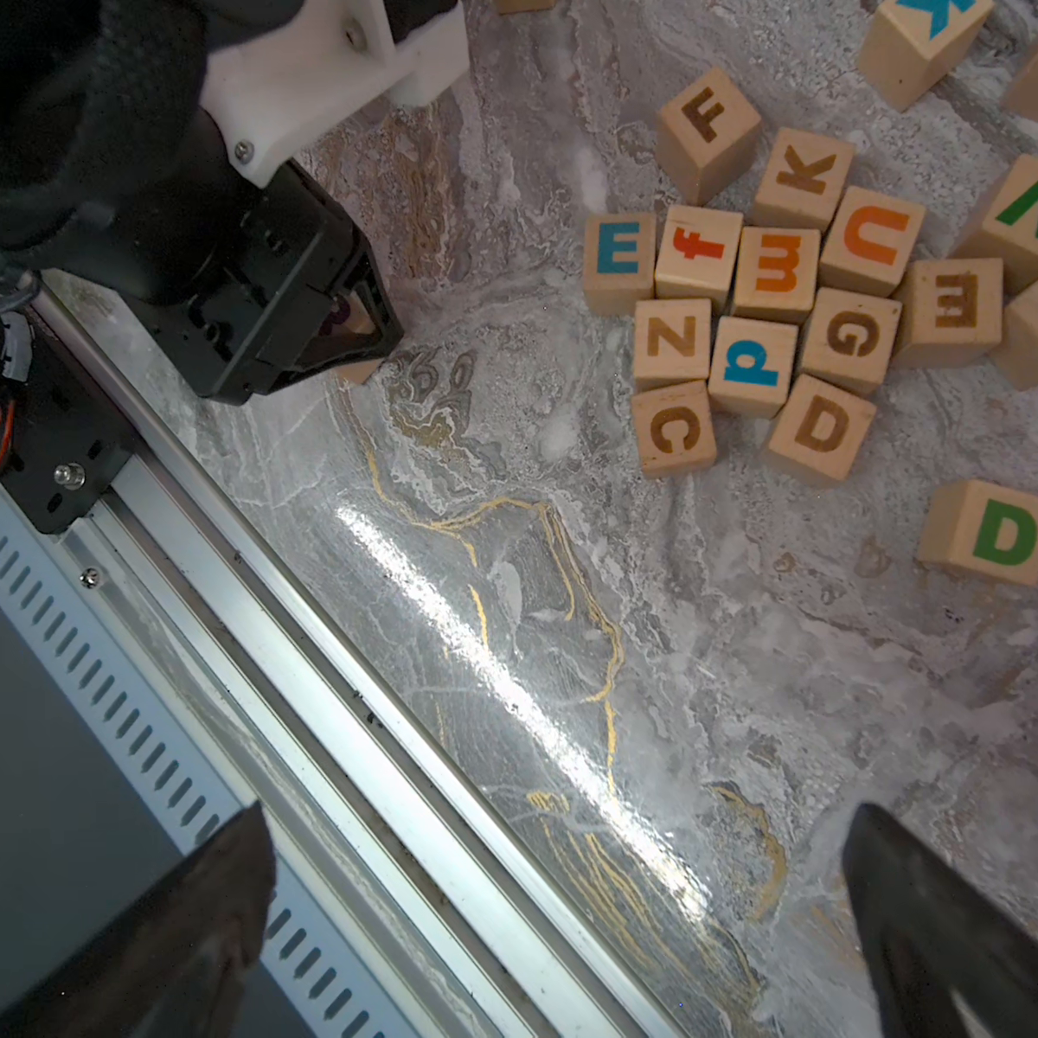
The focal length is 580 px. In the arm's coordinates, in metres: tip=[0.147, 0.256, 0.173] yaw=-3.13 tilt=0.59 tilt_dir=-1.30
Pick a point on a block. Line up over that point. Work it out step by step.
Block: pixel (708, 120)
Going straight down, the gripper lands at: (615, 675)
Offset right in the picture ≈ 0.040 m
Offset up in the picture ≈ 0.208 m
Picture right, in the arm's axes = (cos(yaw), sin(yaw)) = (cos(-3.13), sin(-3.13)) = (-1.000, -0.012)
Picture up, in the arm's axes = (-sin(yaw), cos(yaw)) = (0.012, -1.000)
Move = offset right × picture right + offset up × picture up = 0.040 × (-1.000, -0.012) + 0.208 × (0.012, -1.000) = (-0.038, -0.208) m
New position = tip + move = (0.147, 0.256) + (-0.038, -0.208) = (0.109, 0.048) m
Distance to move = √((-0.038)² + (-0.208)²) = 0.211 m
Lined up to begin with (within 0.02 m)? 0.211 ≥ 0.02, so no
